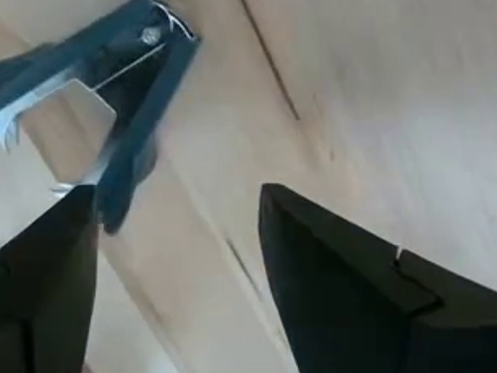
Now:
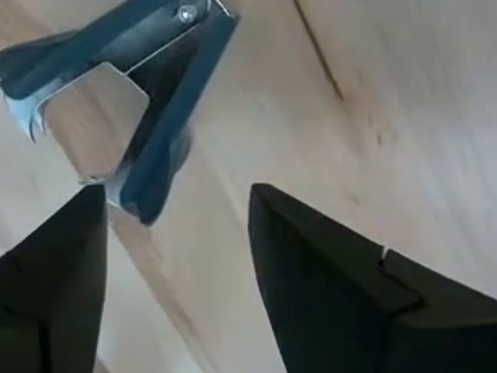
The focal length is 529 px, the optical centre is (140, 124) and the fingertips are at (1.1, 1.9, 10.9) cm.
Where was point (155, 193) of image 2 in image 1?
[121, 200]
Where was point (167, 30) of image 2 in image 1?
[132, 50]
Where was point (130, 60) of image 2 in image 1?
[98, 78]
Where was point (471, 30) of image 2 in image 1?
[413, 56]
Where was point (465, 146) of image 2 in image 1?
[407, 163]
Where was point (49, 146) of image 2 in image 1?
[24, 153]
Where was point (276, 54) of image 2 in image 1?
[235, 72]
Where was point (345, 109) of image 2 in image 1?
[300, 127]
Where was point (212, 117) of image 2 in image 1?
[177, 131]
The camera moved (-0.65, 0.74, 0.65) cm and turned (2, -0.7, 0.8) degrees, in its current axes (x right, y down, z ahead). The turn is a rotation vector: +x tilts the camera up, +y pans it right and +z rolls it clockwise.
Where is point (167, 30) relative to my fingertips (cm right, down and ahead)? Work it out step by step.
In image 1: (132, 50)
Lens distortion: small
With the camera's turn undone = (132, 50) rotated by (-2, 0.7, -0.8) degrees = (138, 69)
Shift in y = 69 - 30 = 39 px
Pixels from centre = 69 - 124 = -55 px
Depth = (focal length * move down - pixels from centre * move ahead) / shift = (529 * 0.74 - (-55) * 0.65) / 39 = (391.46 - (-35.75)) / 39 = 427.21 / 39 = 11.0 cm
Right of the camera = (x - centre x) * depth / focal length = (167 - 140) * 11.0 / 529 = 0.6 cm
Down from the camera = (y - centre y) * depth / focal length = (30 - 124) * 11.0 / 529 = -2.0 cm
From the fingertips = (right, down, depth) - fingertips = (0.6, -2.0, 11.0) - (1.1, 1.9, 10.9) = (-0.5, -3.9, 0.1) cm
Would the fingertips close on that exact spot? no
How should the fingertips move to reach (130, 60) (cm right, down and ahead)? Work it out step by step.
In image 1: (98, 78)
Lens distortion: small
With the camera's turn undone = (98, 78) rotated by (-2, 0.7, -0.8) degrees = (104, 97)
Shift in y = 97 - 60 = 37 px
Pixels from centre = 97 - 124 = -27 px
Depth = (focal length * move down - pixels from centre * move ahead) / shift = (529 * 0.74 - (-27) * 0.65) / 37 = (391.46 - (-17.55)) / 37 = 409.01 / 37 = 11.1 cm
Right of the camera = (x - centre x) * depth / focal length = (130 - 140) * 11.1 / 529 = -0.2 cm
Down from the camera = (y - centre y) * depth / focal length = (60 - 124) * 11.1 / 529 = -1.3 cm
From the fingertips = (right, down, depth) - fingertips = (-0.2, -1.3, 11.1) - (1.1, 1.9, 10.9) = (-1.3, -3.2, 0.2) cm
Would the fingertips close on that exact spot? no
